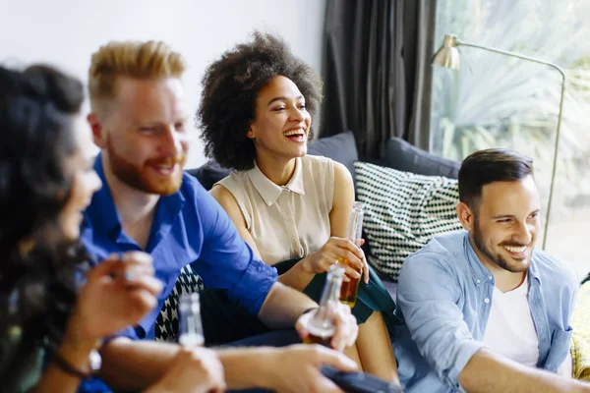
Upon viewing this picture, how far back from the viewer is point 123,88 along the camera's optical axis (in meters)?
1.32

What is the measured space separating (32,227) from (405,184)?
1966mm

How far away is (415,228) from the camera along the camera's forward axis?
260 cm

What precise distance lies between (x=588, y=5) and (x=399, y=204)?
139cm

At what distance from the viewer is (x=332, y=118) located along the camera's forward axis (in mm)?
3459

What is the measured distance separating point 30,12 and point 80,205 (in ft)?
3.43

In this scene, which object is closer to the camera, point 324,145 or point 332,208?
point 332,208

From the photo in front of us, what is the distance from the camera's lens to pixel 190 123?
2.63 m

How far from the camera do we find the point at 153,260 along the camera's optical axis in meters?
1.45

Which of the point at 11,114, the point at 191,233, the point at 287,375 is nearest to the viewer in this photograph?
the point at 11,114

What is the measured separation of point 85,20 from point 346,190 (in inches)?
40.5

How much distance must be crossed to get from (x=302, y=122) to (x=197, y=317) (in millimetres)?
1122

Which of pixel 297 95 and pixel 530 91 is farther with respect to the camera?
pixel 530 91

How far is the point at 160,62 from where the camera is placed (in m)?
1.34

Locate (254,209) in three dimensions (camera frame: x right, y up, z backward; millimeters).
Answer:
(-134, -43, -2076)

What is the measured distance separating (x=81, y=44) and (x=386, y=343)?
52.3 inches

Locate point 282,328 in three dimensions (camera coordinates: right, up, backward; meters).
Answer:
(-0.03, -0.34, -1.64)

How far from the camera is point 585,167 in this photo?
3242 mm

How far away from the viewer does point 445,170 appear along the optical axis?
111 inches

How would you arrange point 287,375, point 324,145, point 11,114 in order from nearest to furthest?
1. point 11,114
2. point 287,375
3. point 324,145

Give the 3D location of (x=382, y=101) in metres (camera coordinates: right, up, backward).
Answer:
(0.46, 0.50, -3.35)

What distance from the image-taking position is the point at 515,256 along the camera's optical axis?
1719mm

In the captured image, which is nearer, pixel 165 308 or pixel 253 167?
pixel 165 308
